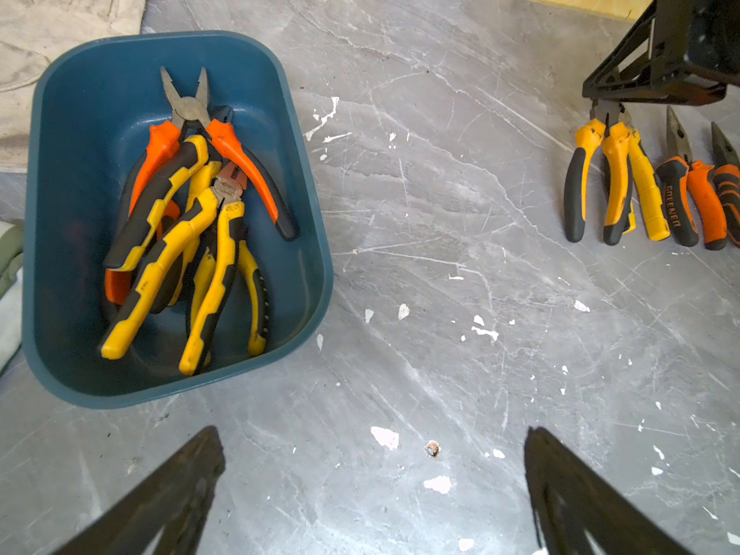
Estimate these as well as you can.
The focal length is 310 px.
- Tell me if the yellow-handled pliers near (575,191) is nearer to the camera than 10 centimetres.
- No
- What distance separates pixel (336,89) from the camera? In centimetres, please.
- 31.9 centimetres.
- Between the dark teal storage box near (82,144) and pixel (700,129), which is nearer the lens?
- Pretty sure it's the dark teal storage box near (82,144).
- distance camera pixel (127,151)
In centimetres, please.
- Approximately 26.4 centimetres.
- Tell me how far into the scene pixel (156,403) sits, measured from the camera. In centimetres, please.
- Looks like 21.7 centimetres.
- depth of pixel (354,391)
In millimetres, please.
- 237 millimetres.
